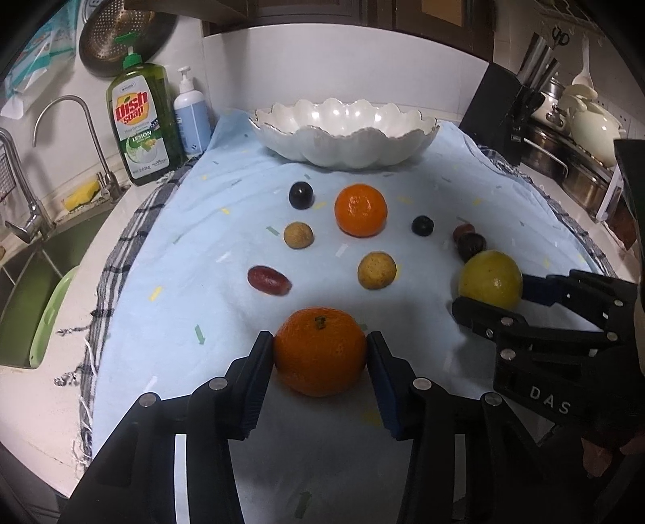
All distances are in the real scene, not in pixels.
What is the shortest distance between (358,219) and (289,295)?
0.081 m

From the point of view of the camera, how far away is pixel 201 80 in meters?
0.324

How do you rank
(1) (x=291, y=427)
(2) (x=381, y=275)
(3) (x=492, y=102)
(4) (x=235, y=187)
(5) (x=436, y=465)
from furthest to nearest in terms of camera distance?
(3) (x=492, y=102)
(4) (x=235, y=187)
(2) (x=381, y=275)
(1) (x=291, y=427)
(5) (x=436, y=465)

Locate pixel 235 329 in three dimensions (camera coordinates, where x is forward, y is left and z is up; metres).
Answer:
(0.147, 0.053, -0.035)

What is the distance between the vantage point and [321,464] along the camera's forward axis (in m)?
0.093

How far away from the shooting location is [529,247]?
0.198m

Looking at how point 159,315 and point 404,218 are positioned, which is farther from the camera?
point 404,218

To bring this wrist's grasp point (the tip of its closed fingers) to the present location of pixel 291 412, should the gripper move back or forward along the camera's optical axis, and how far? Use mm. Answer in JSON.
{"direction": "back", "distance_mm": 18}

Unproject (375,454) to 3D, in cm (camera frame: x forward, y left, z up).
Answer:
(9.5, -2.7, -8.8)

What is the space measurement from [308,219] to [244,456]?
0.197 m

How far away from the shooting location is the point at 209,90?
0.344 meters

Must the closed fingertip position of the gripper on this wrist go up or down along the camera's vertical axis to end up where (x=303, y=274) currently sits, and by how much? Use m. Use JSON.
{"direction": "up", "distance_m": 0.035}

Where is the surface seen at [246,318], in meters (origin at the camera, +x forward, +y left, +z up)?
(0.153, 0.047, -0.029)

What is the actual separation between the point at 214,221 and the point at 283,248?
0.087 m

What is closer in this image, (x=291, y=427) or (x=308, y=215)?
(x=291, y=427)

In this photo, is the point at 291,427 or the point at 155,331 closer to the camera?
the point at 291,427

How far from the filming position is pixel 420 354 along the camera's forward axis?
13.5 centimetres

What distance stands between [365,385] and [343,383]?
28 millimetres

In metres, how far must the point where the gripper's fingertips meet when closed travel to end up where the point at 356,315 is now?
0.036

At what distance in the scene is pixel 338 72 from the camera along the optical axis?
377 mm

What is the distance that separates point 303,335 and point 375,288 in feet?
0.260

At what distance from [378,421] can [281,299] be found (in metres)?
0.099

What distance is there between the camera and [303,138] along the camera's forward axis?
242mm

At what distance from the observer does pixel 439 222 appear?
0.732 feet

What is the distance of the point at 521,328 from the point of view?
0.285ft

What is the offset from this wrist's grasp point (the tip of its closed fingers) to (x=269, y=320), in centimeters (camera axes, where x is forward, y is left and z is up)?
(2.3, 3.1, 0.5)

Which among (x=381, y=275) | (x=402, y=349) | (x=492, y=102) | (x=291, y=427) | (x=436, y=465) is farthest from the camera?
(x=492, y=102)
